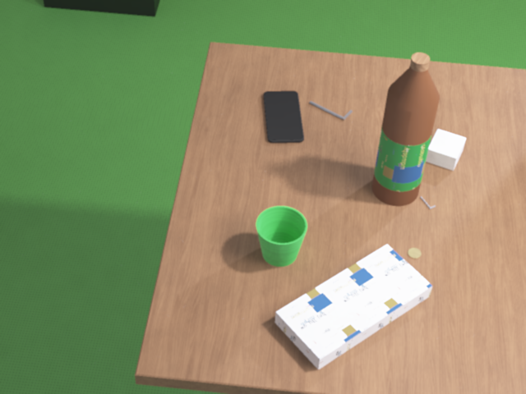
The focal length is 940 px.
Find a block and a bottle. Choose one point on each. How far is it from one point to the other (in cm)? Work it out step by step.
Block: pixel (445, 149), depth ≈ 178.2 cm
Bottle: pixel (405, 134), depth ≈ 159.5 cm
Gap in the image plane ≈ 10.6 cm
Depth gap = 178.2 - 159.5 = 18.7 cm
Straight-line distance = sqrt(gap in the image plane^2 + depth gap^2) = sqrt(10.6^2 + 18.7^2) = 21.5 cm
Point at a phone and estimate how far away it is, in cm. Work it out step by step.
Location: (283, 116)
Edge pixels: (266, 118), (300, 115)
Apparent size = sqrt((300 - 266)^2 + (118 - 115)^2) = 34 px
Physical size ≈ 7.0 cm
Depth = focal length * physical size / apparent size = 940 * 7.0 / 34 = 193.5 cm
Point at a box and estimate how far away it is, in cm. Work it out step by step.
Location: (352, 305)
Edge pixels: (335, 276), (373, 333)
Apparent size = sqrt((373 - 335)^2 + (333 - 276)^2) = 69 px
Physical size ≈ 11.7 cm
Depth = focal length * physical size / apparent size = 940 * 11.7 / 69 = 159.4 cm
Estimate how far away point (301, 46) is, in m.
3.519
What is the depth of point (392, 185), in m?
1.690
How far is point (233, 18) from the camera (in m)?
3.624
